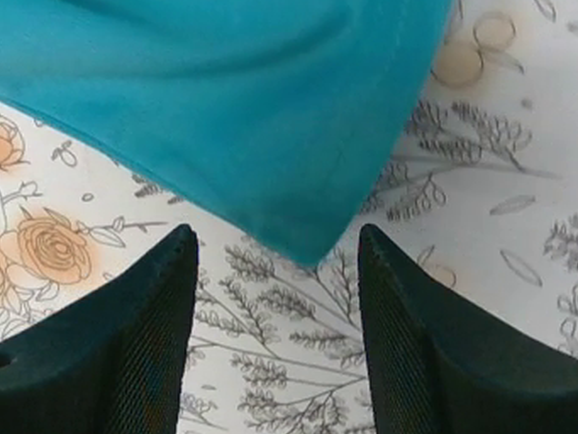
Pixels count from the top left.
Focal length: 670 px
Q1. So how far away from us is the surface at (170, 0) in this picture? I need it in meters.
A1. Around 0.155 m

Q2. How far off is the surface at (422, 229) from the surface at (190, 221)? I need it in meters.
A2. Around 0.066 m

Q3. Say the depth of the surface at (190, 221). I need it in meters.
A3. Around 0.192 m

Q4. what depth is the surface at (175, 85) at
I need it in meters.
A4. Around 0.165 m

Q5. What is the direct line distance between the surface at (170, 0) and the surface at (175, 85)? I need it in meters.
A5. Around 0.021 m

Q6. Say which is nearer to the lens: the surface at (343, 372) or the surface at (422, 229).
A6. The surface at (422, 229)

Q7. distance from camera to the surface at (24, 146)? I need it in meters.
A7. Around 0.194 m

